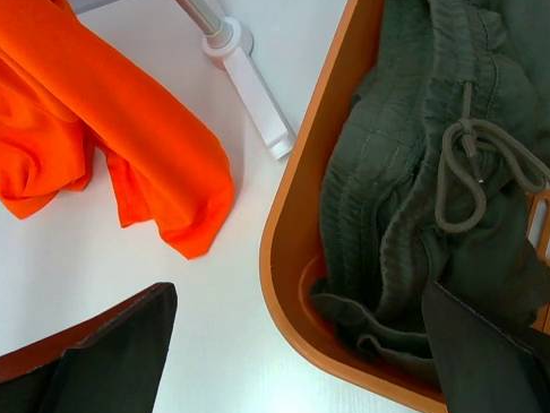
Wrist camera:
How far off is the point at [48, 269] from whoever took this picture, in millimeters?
579 mm
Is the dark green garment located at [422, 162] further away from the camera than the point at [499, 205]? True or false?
false
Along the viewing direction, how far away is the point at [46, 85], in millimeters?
306 mm
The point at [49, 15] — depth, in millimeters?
283 mm
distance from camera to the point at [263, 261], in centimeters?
28.1 cm
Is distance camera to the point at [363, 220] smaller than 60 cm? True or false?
true
